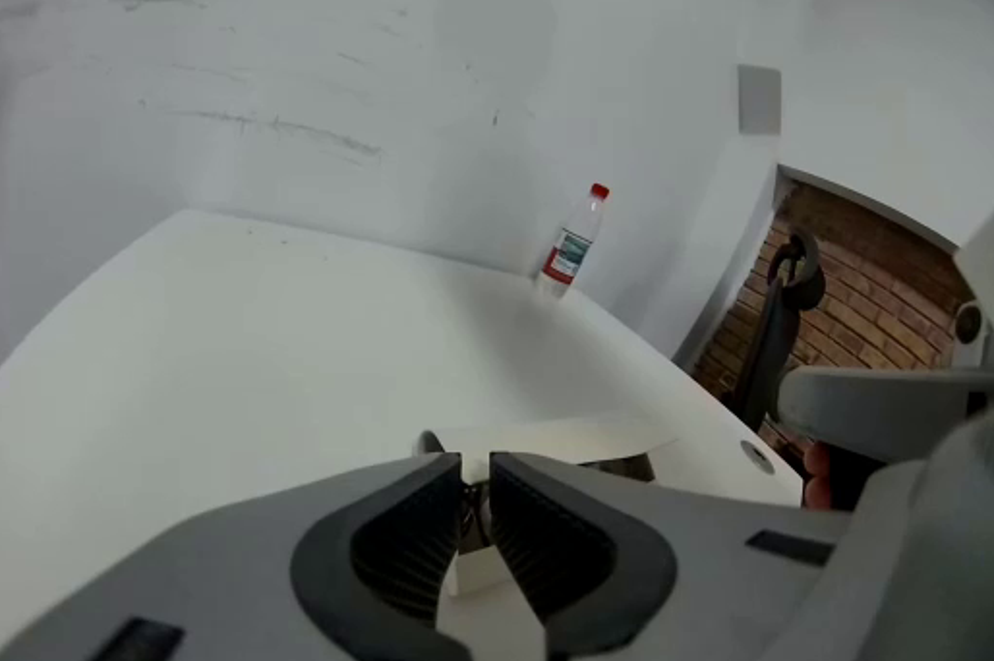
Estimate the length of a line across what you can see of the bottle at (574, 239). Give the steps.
Actual size ≈ 22.1 cm
Edge pixels: (548, 290), (603, 186)
Size in the image = √((603 - 548)² + (290 - 186)²) = 118 px
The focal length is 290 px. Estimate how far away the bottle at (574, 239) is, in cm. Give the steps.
Depth = focal length · actual size / size in the image = 290 · 22.1 / 118 = 54.3 cm
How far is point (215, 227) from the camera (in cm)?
30.4
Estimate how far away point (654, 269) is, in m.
0.847
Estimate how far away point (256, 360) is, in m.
0.181
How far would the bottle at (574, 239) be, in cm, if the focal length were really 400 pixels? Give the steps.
Depth = focal length · actual size / size in the image = 400 · 22.1 / 118 = 74.9 cm
